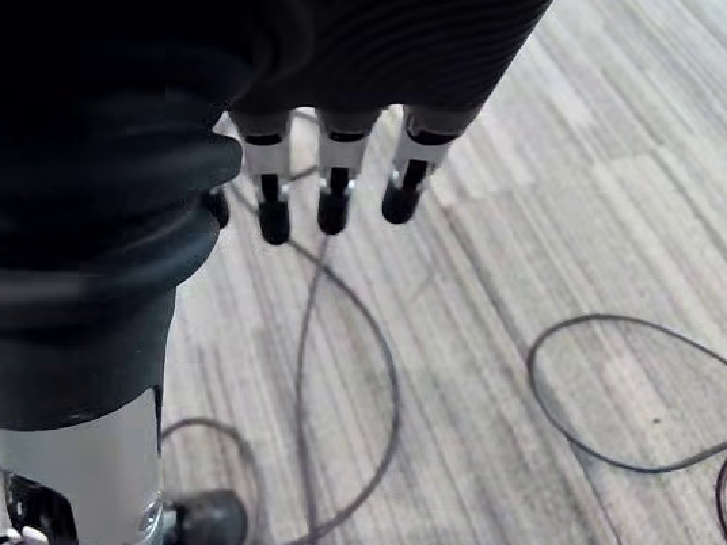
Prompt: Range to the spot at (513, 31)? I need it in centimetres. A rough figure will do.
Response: 7 centimetres

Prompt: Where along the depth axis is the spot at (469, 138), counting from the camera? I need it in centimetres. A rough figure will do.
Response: 56 centimetres

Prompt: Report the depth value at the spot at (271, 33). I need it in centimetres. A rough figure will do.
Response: 6 centimetres

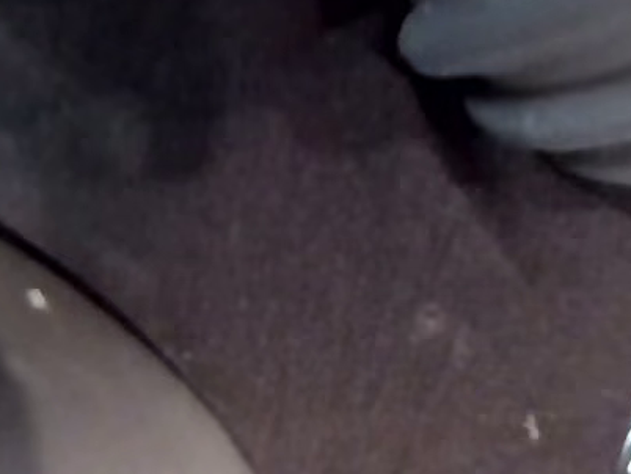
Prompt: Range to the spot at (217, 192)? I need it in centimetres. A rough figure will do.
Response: 11 centimetres

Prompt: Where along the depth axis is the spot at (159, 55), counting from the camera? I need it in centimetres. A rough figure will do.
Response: 10 centimetres

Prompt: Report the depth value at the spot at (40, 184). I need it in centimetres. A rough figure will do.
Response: 12 centimetres

